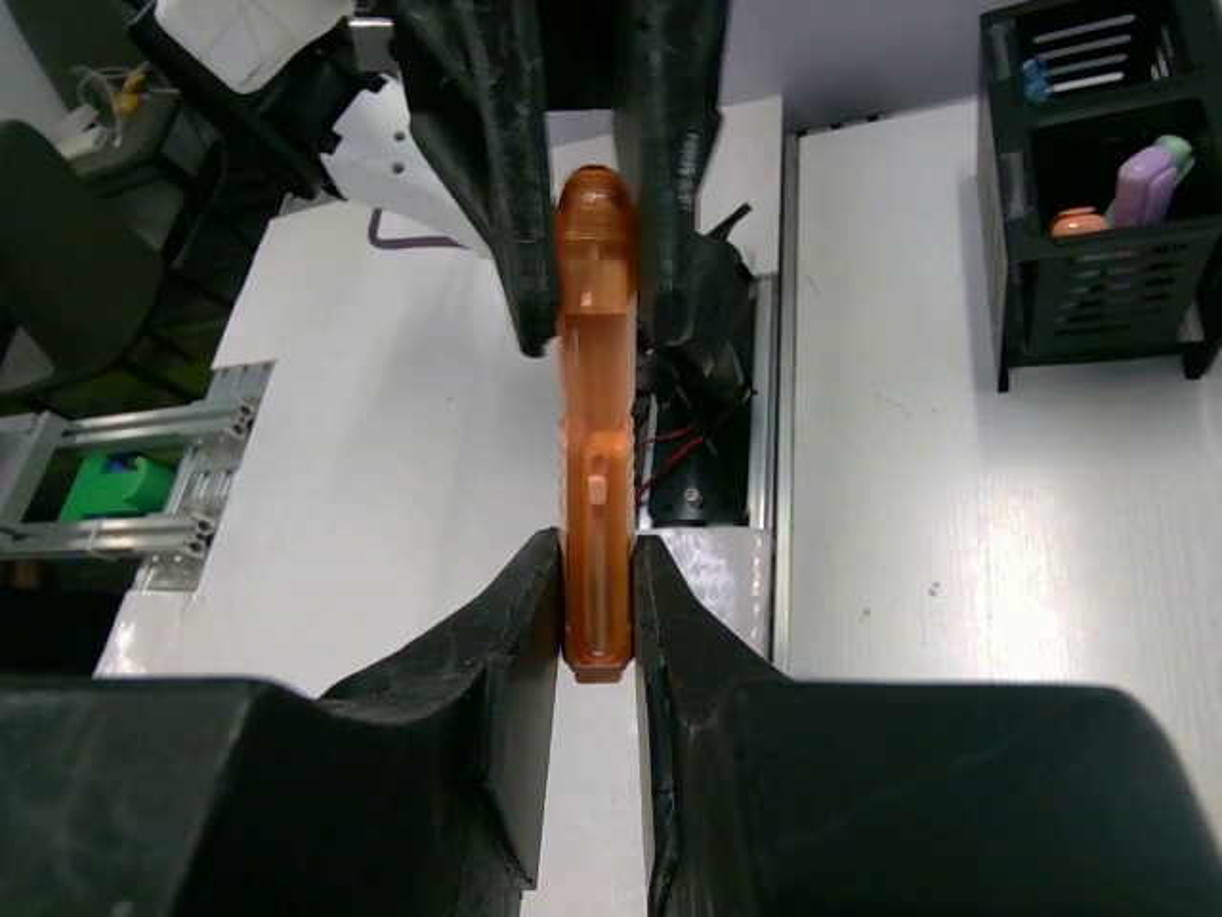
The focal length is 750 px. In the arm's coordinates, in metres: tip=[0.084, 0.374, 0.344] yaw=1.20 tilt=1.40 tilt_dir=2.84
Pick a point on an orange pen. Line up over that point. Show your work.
Orange pen: pixel (596, 234)
Where the gripper would land: (598, 549)
Gap right in the picture ≈ 0.021 m
Gap up in the picture ≈ 0.030 m
Picture right, in the arm's axes = (cos(yaw), sin(yaw)) = (cos(1.20), sin(1.20)) = (0.362, 0.932)
Picture up, in the arm's axes = (-sin(yaw), cos(yaw)) = (-0.932, 0.362)
Move = gap right · picture right + gap up · picture up = 0.021 · (0.362, 0.932) + 0.030 · (-0.932, 0.362) = (-0.020, 0.030) m
New position = tip + move = (0.084, 0.374) + (-0.020, 0.030) = (0.064, 0.404) m
Distance to move = √((-0.020)² + 0.030²) = 0.036 m
Already lined up (within 0.02 m)? 0.036 ≥ 0.02, so no
